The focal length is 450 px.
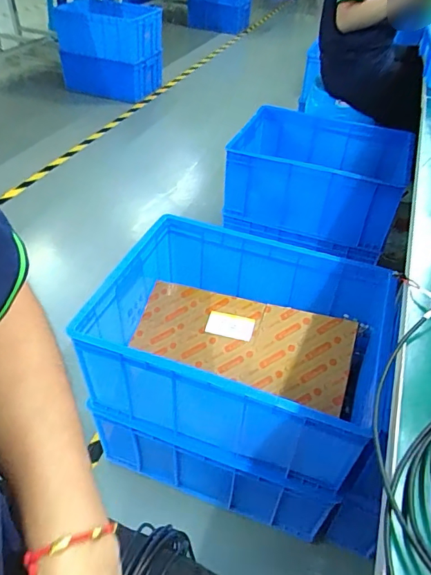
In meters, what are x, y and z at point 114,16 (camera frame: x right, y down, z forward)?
(-0.532, -1.423, 2.342)

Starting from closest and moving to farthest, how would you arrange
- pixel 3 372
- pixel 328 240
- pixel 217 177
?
pixel 3 372, pixel 328 240, pixel 217 177

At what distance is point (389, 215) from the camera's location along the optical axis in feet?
4.159

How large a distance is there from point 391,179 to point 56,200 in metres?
1.595

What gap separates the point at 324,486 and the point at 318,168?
84.3 centimetres

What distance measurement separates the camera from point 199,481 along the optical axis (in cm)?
99.3

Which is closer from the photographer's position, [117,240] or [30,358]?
[30,358]

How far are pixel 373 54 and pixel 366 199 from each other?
2.435 feet

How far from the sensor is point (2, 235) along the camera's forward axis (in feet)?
0.975

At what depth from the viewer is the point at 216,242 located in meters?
1.018

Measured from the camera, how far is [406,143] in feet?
4.838

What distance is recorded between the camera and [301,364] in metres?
0.885

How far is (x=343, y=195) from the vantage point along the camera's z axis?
1.286 m

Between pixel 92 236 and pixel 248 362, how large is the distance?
1.490m

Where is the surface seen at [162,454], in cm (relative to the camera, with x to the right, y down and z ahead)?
(-11.9, 37.4, 99.9)

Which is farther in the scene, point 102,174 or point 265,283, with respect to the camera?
point 102,174

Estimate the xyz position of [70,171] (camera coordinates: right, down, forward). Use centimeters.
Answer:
(-73.3, -58.7, 224.5)

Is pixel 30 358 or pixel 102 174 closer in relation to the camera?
pixel 30 358

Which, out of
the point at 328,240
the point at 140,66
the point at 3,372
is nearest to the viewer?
the point at 3,372

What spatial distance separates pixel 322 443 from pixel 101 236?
1709 mm

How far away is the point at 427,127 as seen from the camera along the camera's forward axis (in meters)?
0.773

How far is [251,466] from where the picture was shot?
2.712 feet

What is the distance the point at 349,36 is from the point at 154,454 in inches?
60.17
